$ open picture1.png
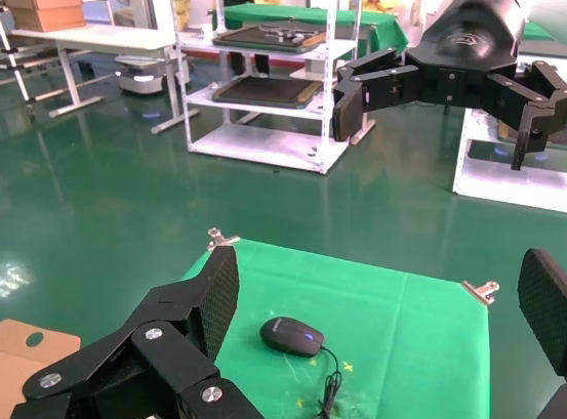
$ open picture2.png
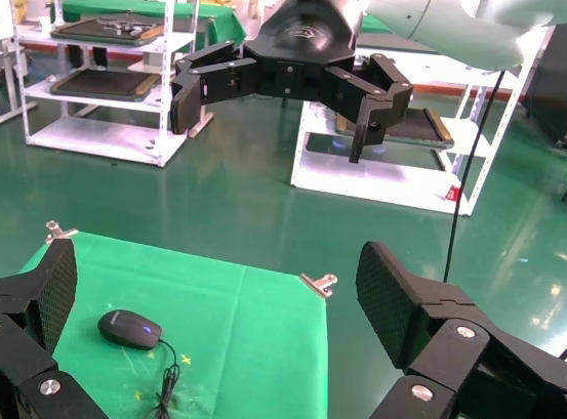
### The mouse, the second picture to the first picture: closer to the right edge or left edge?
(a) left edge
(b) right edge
b

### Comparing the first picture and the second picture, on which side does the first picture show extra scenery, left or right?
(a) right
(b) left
b

